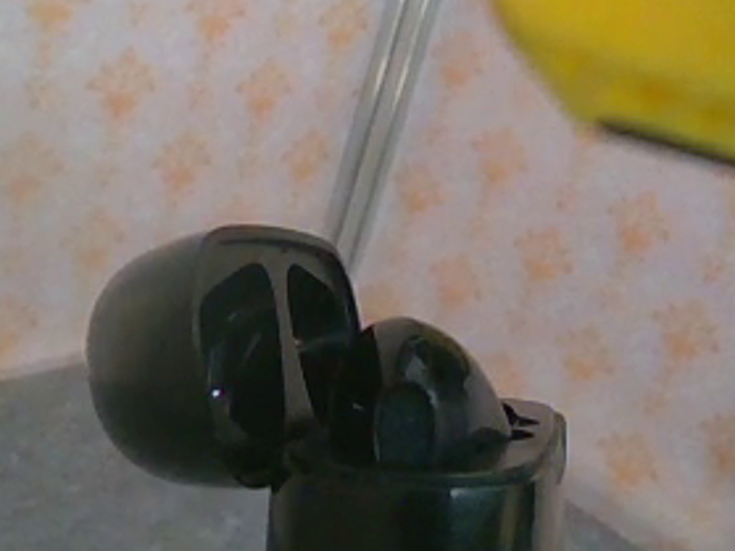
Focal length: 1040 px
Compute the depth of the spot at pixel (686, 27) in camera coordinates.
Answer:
around 0.124 m
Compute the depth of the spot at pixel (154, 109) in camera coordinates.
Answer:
around 0.792 m
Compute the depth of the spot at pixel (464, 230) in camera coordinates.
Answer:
around 0.942 m
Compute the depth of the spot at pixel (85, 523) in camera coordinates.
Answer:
around 0.653 m
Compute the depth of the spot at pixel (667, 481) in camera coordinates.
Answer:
around 0.841 m
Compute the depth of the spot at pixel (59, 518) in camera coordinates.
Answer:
around 0.651 m
